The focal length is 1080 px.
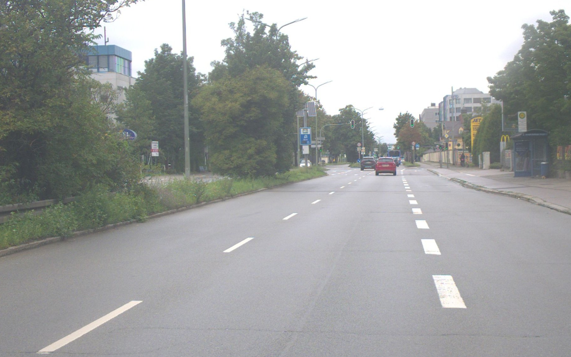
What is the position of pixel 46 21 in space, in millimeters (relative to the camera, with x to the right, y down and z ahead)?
(-4433, -2890, 20010)

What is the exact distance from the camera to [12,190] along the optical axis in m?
18.1

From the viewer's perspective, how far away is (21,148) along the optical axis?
1895 centimetres

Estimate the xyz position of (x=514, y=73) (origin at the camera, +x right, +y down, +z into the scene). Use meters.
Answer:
(14.94, -6.79, 70.62)

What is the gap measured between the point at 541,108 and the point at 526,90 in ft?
6.98

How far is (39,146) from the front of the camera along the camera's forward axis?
2063 centimetres

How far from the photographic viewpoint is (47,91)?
20.1m

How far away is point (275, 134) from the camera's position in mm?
53276

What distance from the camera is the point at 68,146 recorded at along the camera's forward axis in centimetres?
1999

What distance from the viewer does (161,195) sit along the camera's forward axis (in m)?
26.4

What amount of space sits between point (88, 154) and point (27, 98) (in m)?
2.94

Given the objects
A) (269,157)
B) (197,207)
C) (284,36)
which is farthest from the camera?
(284,36)

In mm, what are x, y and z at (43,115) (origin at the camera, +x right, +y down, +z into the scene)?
(-4193, -1077, 18692)

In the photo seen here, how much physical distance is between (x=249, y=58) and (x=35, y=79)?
35.3m

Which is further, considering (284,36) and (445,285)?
(284,36)

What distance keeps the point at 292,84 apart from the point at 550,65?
1333 centimetres

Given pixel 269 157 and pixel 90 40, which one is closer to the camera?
pixel 90 40

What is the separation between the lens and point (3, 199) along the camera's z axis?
18.1m

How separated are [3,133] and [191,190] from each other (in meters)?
14.5

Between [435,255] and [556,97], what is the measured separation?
144 feet

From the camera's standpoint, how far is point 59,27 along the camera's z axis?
1897cm

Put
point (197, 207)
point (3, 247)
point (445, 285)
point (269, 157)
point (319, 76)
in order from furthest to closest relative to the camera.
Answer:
point (319, 76) > point (269, 157) > point (197, 207) > point (3, 247) > point (445, 285)

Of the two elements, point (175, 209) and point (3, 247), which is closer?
point (3, 247)
